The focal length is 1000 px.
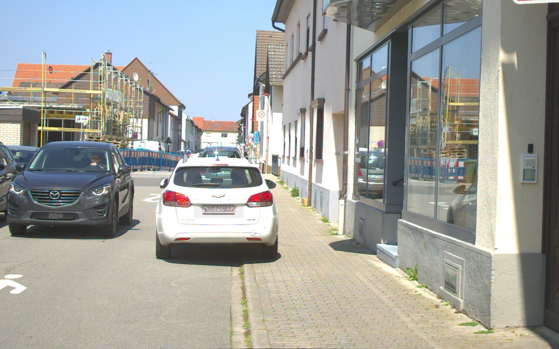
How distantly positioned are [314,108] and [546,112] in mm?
21557

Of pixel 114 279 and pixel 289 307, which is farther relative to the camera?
pixel 114 279

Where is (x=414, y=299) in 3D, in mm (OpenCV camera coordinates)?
(1428, 1331, 10425)

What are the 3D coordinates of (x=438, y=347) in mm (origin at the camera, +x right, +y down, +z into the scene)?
(1276, 1386, 7890)

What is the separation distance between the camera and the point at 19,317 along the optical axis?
9.19m

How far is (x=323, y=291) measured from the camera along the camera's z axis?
11.2m

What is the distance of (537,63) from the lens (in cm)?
833

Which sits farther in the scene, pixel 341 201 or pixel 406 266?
pixel 341 201

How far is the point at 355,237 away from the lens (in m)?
18.5

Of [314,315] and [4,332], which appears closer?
[4,332]

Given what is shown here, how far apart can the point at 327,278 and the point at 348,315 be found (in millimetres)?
2761

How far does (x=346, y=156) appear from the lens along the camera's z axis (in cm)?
2242

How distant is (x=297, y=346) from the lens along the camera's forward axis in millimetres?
8053

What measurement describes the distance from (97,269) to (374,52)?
656 centimetres

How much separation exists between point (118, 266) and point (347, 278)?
3.14m

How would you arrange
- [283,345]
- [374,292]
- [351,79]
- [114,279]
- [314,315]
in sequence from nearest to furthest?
[283,345]
[314,315]
[374,292]
[114,279]
[351,79]

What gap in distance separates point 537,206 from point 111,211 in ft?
33.8

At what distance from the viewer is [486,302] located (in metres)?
8.78

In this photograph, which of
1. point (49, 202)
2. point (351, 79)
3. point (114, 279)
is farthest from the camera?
point (351, 79)

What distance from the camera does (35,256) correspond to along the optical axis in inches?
559

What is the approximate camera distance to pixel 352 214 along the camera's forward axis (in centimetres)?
1895

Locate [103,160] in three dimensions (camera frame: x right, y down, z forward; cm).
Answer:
(-359, -21, 2054)

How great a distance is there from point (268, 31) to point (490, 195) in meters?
66.3
